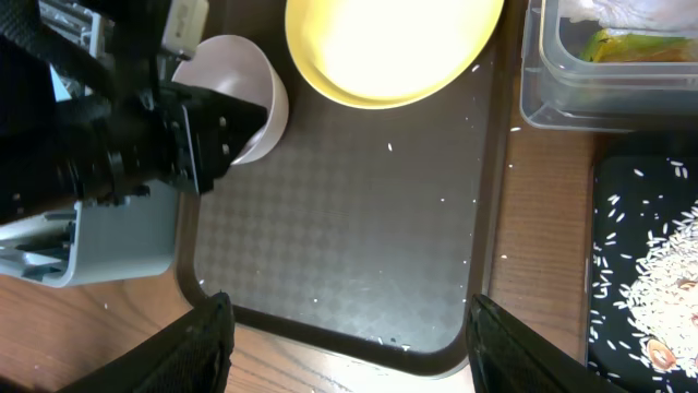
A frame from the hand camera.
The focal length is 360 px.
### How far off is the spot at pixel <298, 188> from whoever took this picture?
About 13.1 inches.

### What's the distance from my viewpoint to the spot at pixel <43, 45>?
About 6.2 inches.

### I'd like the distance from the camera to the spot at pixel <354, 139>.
About 12.4 inches.

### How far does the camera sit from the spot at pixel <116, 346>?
About 16.2 inches.

